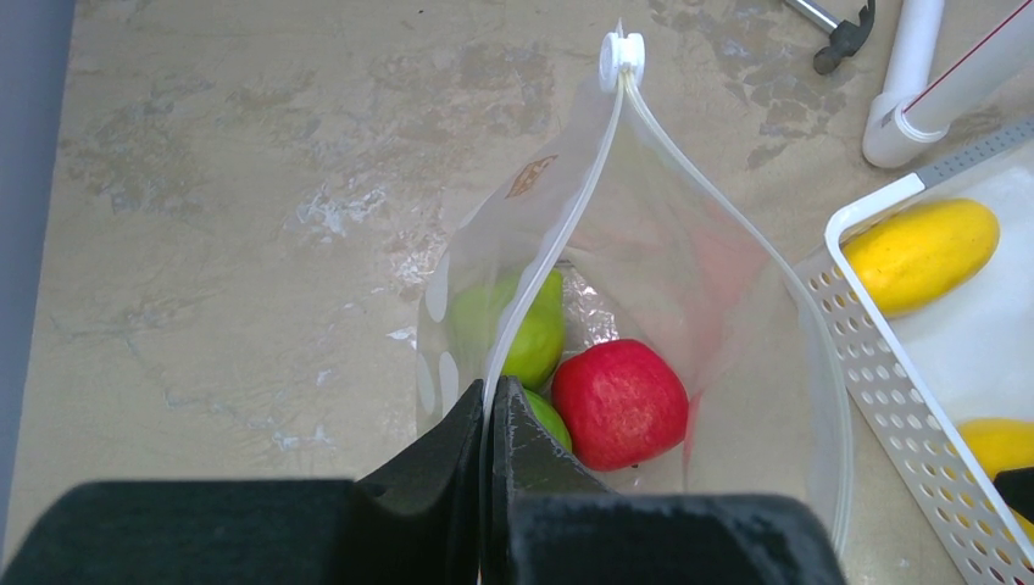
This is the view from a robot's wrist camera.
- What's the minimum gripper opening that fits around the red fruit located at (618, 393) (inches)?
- 2.6in
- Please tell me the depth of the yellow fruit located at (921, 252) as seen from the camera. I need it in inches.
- 11.4in
